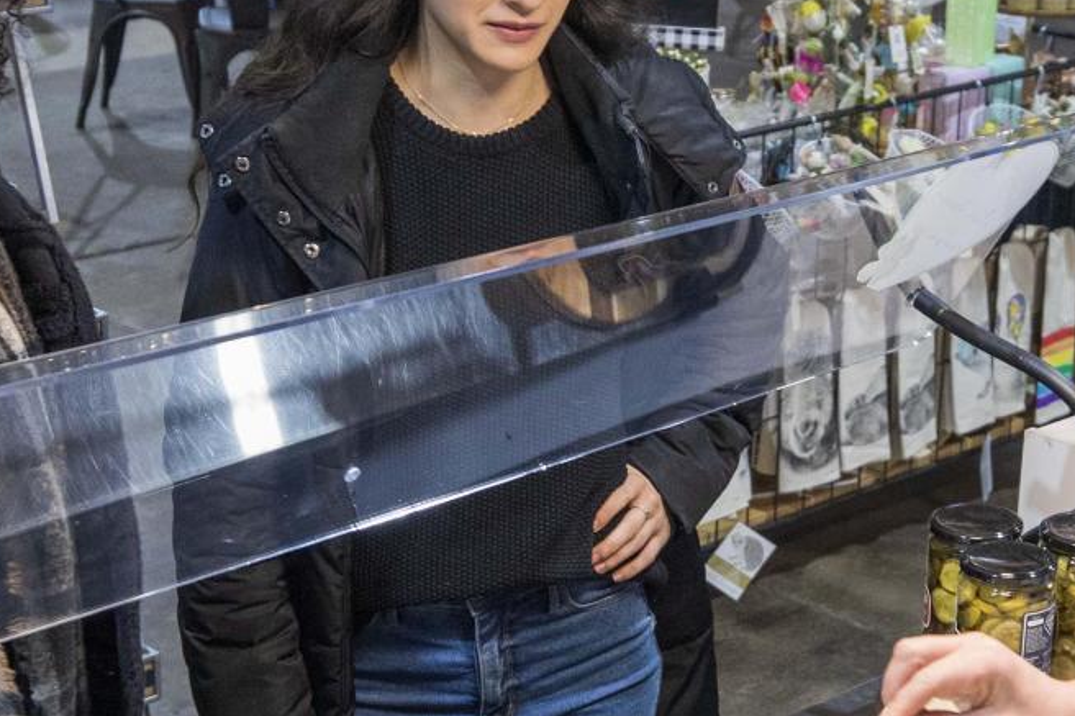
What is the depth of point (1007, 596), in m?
2.180
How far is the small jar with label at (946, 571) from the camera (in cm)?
225.2
